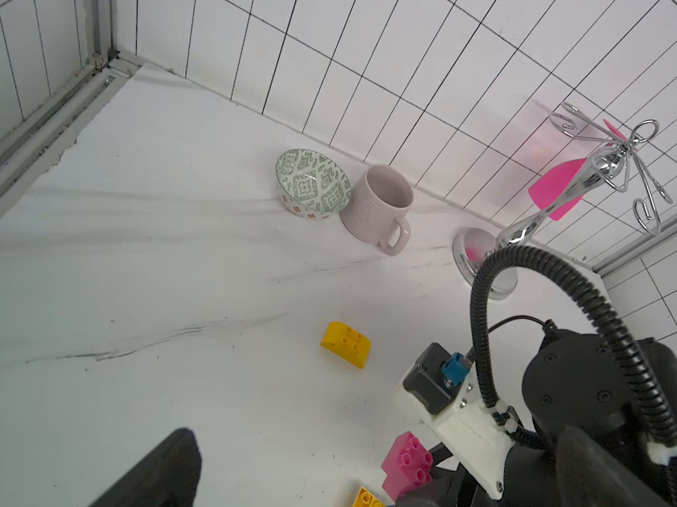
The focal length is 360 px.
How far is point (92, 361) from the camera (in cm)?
32.9
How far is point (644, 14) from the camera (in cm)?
53.2
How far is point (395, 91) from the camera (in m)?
0.613
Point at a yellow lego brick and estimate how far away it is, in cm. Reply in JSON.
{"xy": [340, 340], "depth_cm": 44.9}
